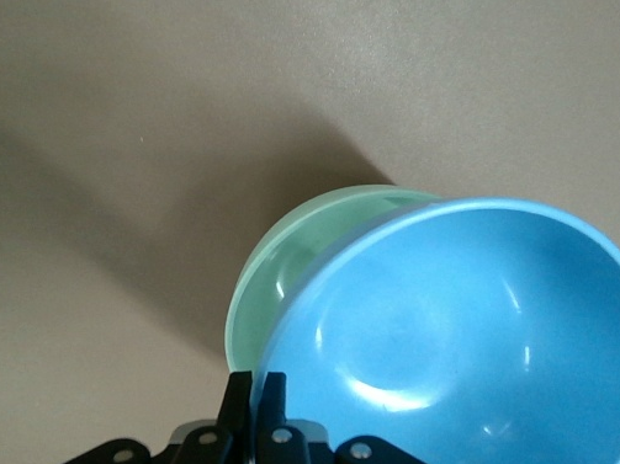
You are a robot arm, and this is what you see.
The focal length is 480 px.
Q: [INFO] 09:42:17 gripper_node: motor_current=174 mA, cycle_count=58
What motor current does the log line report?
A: The log line reports a motor current of 174 mA.
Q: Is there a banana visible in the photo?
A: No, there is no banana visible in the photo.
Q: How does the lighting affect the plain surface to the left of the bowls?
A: The lighting casts a dark, soft-edged shadow across the surface.
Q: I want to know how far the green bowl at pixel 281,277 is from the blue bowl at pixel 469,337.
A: 3.3 inches
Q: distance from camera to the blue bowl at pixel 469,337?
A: 7.5 inches
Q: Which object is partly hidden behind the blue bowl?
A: A green bowl is partly hidden behind the blue bowl.
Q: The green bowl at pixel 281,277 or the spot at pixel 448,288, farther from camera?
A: the green bowl at pixel 281,277
